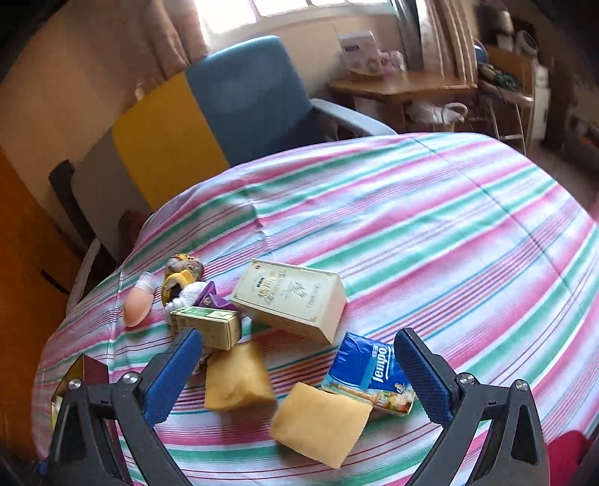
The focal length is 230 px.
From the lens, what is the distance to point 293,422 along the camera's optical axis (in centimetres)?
14.2

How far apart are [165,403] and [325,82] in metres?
1.254

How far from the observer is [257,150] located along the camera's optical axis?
0.769 meters

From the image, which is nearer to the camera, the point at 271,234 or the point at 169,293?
the point at 169,293

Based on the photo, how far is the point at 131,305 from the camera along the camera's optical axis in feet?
0.936

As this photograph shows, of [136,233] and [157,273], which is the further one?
[136,233]

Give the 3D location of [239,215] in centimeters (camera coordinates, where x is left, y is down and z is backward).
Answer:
(9.2, -7.3, -35.1)

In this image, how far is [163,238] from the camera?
0.375 meters

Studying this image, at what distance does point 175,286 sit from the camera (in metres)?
0.272

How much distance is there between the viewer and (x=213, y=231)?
356 millimetres

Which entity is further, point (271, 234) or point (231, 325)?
point (271, 234)

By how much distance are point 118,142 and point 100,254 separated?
554 millimetres

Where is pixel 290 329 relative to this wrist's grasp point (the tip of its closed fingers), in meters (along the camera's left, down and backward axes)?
(0.008, 0.029, -0.086)

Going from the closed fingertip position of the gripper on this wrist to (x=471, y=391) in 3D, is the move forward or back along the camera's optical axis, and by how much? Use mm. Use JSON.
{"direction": "back", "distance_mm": 76}

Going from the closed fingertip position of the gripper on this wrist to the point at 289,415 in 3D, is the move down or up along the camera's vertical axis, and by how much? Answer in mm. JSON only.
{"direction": "down", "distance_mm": 80}

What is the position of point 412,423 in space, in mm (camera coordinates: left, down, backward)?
(-93, 132, -136)

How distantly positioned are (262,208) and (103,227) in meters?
0.965

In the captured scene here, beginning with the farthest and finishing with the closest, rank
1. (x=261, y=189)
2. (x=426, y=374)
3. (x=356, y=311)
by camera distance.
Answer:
1. (x=261, y=189)
2. (x=356, y=311)
3. (x=426, y=374)

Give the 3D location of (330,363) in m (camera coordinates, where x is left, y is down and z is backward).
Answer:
(-0.030, 0.094, -0.197)

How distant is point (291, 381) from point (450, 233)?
0.792 feet

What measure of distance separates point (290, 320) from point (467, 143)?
46.9 centimetres

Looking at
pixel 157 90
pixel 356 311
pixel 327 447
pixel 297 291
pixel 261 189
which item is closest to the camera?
pixel 327 447

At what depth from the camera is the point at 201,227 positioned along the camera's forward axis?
358 mm

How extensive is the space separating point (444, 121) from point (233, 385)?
98.0 centimetres

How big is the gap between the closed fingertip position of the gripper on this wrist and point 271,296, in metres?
0.077

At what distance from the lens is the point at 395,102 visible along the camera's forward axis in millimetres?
555

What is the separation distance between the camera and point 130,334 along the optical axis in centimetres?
29.2
